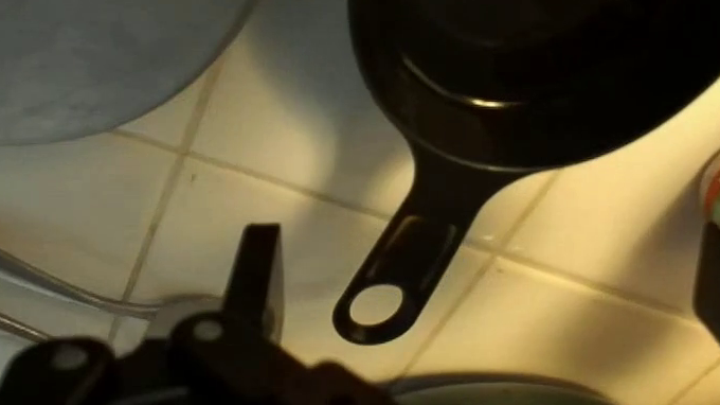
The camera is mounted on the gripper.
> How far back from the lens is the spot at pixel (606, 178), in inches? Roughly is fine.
Approximately 10 in.
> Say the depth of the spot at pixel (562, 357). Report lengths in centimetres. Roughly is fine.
That's 31 cm.
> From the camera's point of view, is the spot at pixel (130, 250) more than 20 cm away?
yes
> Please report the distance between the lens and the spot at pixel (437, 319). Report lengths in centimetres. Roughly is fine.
29 cm, roughly.
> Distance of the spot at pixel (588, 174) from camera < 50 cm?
yes
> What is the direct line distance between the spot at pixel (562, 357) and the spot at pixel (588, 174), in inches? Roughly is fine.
Straight line: 4 in.
